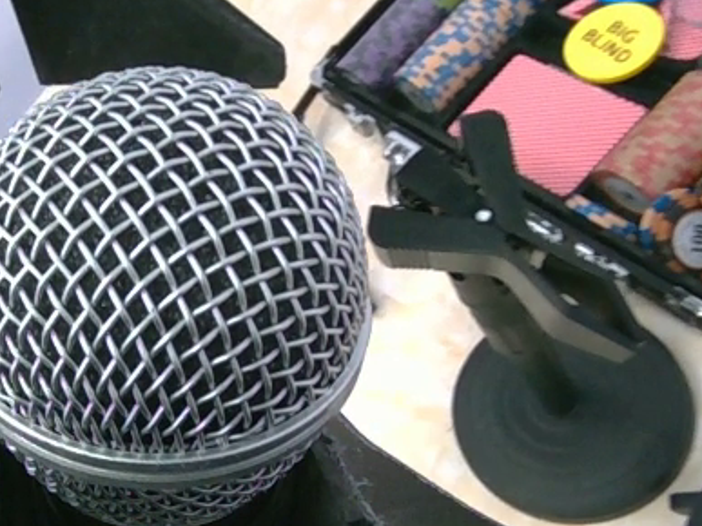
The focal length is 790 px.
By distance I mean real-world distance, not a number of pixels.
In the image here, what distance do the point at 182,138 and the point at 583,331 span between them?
0.176m

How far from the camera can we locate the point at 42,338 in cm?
7.8

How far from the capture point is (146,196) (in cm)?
7.8

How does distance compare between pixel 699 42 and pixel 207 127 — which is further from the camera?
pixel 699 42

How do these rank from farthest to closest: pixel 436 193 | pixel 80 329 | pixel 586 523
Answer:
pixel 586 523
pixel 436 193
pixel 80 329

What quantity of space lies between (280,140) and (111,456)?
0.039 meters

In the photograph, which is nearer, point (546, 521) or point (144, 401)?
point (144, 401)

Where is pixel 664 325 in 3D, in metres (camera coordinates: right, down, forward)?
(0.151, 0.031, 0.424)

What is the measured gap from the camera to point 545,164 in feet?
1.524

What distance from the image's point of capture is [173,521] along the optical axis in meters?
0.094

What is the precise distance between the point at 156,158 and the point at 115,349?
20 millimetres

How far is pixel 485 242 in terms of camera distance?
0.226 meters

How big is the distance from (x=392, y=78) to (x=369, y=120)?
3.0 cm

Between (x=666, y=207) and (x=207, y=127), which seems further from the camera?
(x=666, y=207)

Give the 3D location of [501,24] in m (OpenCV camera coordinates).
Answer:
(0.087, -0.143, 0.501)

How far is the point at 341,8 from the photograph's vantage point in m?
0.619

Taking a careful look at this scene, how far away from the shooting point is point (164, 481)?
0.272ft

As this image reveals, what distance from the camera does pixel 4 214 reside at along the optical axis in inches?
3.08

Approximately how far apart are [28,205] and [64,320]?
13 mm

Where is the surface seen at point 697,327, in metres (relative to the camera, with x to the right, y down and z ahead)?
(0.156, 0.030, 0.399)

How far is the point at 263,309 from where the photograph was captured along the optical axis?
0.269 ft

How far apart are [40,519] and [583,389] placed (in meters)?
0.342

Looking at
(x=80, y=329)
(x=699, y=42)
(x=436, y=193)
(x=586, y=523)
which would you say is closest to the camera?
(x=80, y=329)
